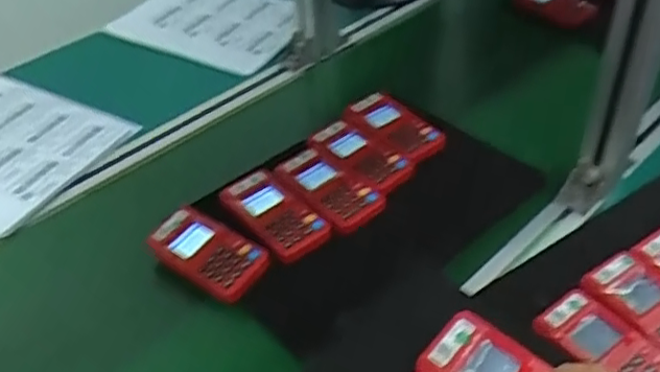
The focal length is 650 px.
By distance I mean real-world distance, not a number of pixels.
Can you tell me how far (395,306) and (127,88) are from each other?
651 mm

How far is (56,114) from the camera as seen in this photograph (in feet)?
2.84

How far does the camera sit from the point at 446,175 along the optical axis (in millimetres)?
790

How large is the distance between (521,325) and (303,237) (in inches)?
9.18

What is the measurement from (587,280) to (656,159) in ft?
0.60

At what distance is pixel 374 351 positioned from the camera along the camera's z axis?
0.58 metres

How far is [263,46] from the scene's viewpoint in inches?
37.81

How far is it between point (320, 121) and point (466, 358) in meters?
0.67

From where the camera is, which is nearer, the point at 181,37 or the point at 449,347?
the point at 449,347

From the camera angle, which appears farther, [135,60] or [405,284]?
[135,60]

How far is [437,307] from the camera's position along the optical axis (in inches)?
21.19

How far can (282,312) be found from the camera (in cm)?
61.7

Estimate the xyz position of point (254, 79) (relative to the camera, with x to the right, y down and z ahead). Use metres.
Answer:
(-0.115, -0.161, 0.991)

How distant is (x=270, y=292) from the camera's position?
62.5 cm

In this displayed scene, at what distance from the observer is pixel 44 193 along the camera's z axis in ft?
2.44

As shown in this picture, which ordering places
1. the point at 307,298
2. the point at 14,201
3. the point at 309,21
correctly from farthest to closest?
1. the point at 309,21
2. the point at 14,201
3. the point at 307,298

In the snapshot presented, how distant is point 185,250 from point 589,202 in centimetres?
41.0

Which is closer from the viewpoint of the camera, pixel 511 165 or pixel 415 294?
pixel 415 294

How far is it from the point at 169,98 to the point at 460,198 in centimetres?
48.6

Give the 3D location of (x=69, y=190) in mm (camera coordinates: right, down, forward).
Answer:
(-304, 5, 761)

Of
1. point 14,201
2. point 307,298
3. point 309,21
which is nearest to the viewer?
point 307,298

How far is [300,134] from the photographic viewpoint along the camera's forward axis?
3.566ft

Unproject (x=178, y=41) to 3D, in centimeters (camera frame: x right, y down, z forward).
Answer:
(-24.1, -22.9, 103.4)
